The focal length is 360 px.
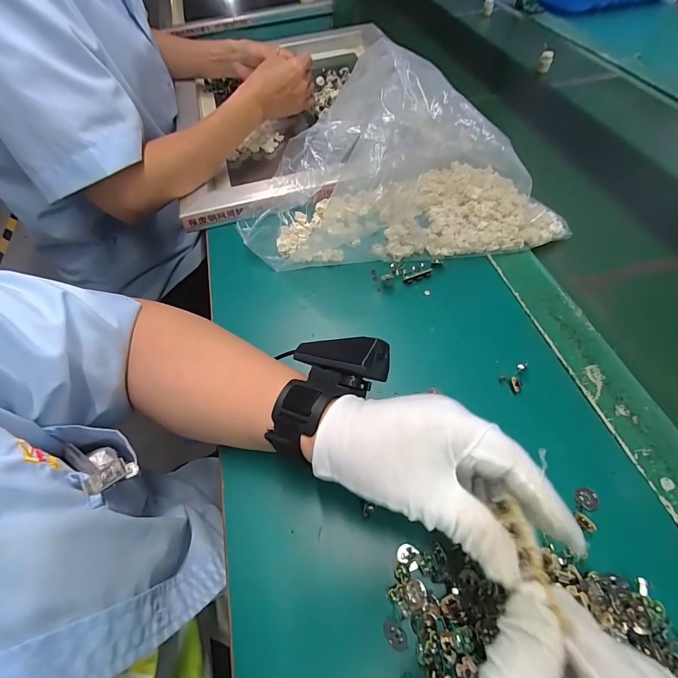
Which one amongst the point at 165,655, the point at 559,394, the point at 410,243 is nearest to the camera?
the point at 165,655

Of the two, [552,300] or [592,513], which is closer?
[592,513]

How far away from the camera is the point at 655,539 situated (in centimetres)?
23.9

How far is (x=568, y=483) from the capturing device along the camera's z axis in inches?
10.33

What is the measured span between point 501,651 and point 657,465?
0.213m

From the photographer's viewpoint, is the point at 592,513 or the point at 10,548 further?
the point at 592,513

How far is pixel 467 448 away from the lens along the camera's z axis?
180mm

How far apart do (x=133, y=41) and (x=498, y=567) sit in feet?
2.187

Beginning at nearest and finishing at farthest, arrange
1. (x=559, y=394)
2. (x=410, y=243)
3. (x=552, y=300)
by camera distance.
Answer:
(x=559, y=394)
(x=552, y=300)
(x=410, y=243)

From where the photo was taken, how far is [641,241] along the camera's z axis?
0.516m

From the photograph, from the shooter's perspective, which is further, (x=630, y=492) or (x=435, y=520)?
(x=630, y=492)

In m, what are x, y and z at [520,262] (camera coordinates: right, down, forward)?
(0.197, -0.083, 0.387)

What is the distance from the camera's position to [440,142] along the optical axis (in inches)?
16.69

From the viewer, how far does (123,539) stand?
0.693 feet

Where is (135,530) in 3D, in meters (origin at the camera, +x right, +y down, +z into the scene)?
(-0.127, 0.119, 0.222)

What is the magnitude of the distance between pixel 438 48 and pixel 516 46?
1.226 ft

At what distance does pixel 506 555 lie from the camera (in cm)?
16.1

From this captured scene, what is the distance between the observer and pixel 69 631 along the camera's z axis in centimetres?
16.8

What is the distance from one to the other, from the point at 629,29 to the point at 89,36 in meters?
1.086

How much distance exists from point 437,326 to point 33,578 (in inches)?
12.80

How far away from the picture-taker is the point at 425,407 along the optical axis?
7.61 inches

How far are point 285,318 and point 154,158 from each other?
0.233 m

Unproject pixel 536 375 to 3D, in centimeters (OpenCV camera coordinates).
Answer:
(17.3, 3.2, 31.3)
